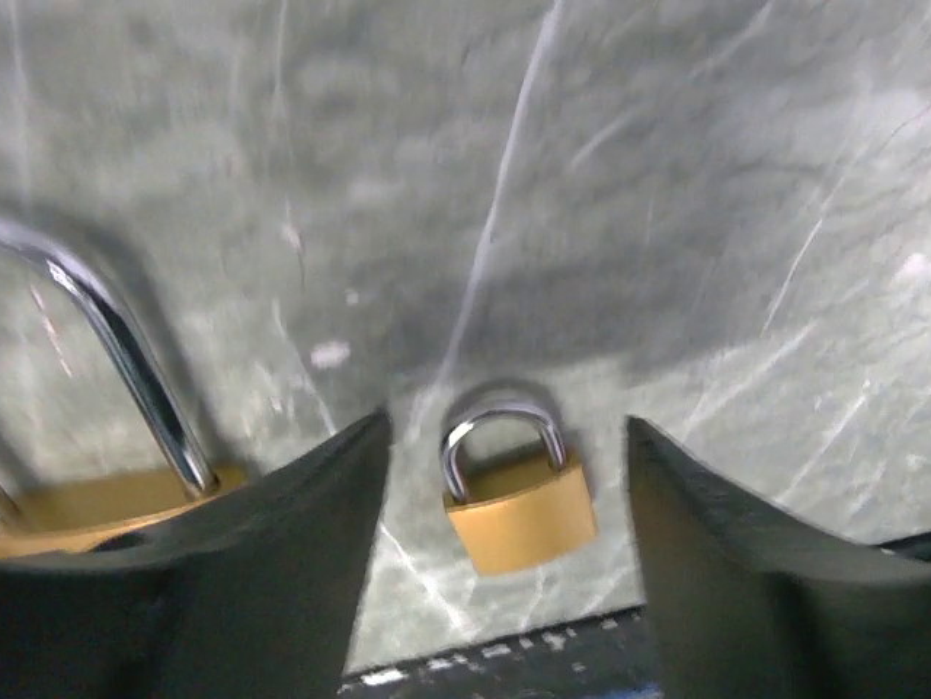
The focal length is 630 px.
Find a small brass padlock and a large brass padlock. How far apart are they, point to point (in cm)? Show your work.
Small brass padlock: pixel (520, 510), depth ≈ 16.3 cm
Large brass padlock: pixel (61, 517), depth ≈ 13.3 cm
Difference in the image plane ≈ 9.8 cm
Depth difference = 16.3 - 13.3 = 3.0 cm
Distance = √(difference in the image plane² + depth difference²) = √(9.8² + 3.0²) = 10.2 cm
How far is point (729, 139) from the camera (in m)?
0.13
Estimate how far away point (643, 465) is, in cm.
11.4
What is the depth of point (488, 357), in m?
0.15
